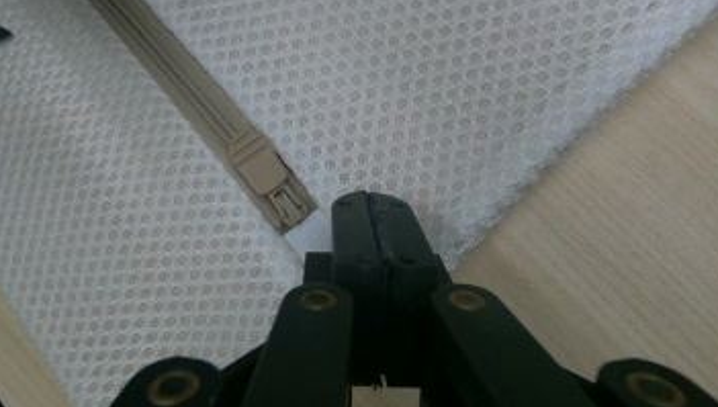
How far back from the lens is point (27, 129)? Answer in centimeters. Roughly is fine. Approximately 13 cm.
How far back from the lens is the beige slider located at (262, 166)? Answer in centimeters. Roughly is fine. Approximately 12 cm.
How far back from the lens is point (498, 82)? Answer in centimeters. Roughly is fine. Approximately 12 cm.
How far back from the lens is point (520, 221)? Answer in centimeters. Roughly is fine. Approximately 11 cm.
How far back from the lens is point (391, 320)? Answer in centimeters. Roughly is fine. Approximately 7 cm.
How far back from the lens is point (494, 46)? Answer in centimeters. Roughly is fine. Approximately 12 cm.
